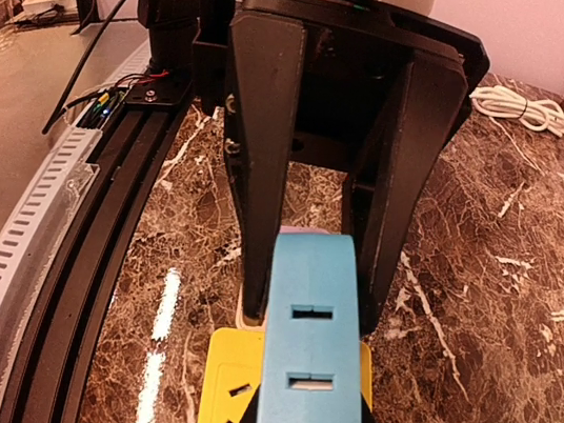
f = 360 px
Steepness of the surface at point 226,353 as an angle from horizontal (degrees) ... 8
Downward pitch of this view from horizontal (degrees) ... 49
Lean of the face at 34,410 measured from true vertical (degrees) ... 89
